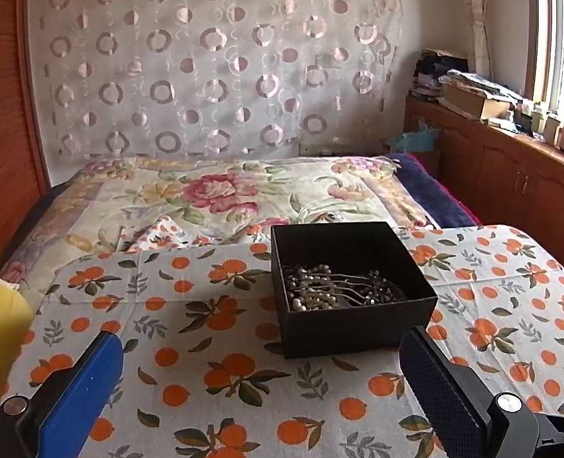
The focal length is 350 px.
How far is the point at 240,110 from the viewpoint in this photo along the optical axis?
6.731 feet

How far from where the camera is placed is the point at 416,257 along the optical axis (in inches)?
16.15

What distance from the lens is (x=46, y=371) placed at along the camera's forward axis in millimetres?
237

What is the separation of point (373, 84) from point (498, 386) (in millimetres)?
2184

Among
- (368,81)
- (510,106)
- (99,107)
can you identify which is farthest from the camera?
(368,81)

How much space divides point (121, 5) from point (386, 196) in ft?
5.92

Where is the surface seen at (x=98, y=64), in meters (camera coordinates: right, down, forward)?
(-1.090, -1.002, 1.706)

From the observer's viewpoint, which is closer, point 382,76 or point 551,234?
point 551,234

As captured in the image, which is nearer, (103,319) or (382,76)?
(103,319)

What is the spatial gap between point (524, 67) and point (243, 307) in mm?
2161

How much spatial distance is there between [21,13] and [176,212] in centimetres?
94.8

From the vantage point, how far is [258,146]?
219.0 cm

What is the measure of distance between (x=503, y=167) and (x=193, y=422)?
172.6 cm

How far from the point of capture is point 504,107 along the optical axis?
1.52m

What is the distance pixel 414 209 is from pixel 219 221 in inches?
26.37

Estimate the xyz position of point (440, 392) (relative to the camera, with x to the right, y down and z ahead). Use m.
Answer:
(0.043, 0.043, 0.078)

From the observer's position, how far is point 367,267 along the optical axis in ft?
1.23

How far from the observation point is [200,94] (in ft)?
6.39

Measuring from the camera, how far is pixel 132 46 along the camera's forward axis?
170.7cm

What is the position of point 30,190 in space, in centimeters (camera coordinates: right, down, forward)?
(-90.2, -14.3, 100.3)

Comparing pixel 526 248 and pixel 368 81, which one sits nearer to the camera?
pixel 526 248

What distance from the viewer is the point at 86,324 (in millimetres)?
294

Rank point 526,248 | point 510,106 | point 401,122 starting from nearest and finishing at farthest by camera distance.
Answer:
point 526,248 → point 510,106 → point 401,122
